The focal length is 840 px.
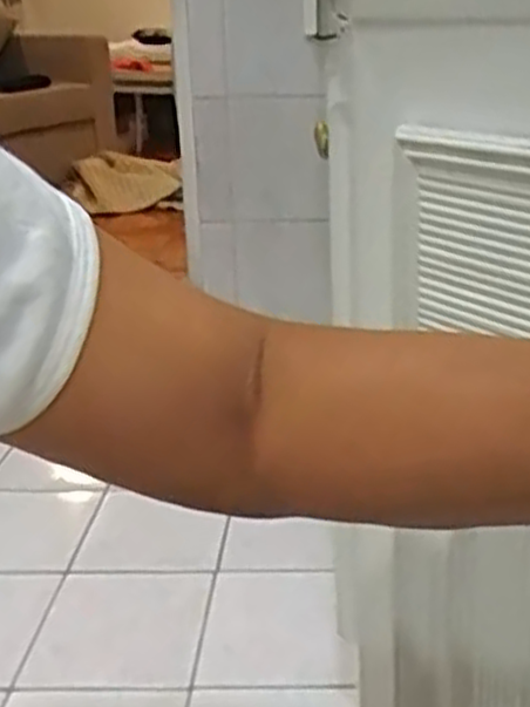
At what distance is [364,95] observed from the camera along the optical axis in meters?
0.503

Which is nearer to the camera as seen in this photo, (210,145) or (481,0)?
(481,0)

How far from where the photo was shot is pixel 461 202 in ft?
1.473

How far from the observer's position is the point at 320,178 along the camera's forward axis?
1.381 metres

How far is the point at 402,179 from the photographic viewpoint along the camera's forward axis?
48.2cm

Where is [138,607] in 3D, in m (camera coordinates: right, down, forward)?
(-0.161, 0.327, 1.138)

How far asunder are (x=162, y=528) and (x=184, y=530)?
0.120 feet

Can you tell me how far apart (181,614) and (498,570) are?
2.259 feet

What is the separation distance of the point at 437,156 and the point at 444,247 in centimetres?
5.3

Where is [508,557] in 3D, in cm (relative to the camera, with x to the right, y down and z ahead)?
(14.4, 12.0, 49.9)

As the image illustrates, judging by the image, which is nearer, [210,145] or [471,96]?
[471,96]

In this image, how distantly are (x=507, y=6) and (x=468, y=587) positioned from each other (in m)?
0.347

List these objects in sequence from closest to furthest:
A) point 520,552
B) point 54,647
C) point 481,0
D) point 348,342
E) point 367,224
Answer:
point 348,342, point 481,0, point 520,552, point 367,224, point 54,647

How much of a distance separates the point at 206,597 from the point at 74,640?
0.171 metres

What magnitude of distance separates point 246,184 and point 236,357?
3.849 ft

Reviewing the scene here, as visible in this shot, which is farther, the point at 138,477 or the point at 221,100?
the point at 221,100

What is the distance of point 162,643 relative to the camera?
106.9 cm

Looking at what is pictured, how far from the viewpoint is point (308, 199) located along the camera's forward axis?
1.412 m

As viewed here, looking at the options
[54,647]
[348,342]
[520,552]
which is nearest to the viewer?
[348,342]

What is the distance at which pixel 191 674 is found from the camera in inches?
39.90

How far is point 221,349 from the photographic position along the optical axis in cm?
30.5

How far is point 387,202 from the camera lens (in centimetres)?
51.0

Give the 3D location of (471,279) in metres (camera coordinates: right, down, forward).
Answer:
(0.116, -0.041, 0.461)
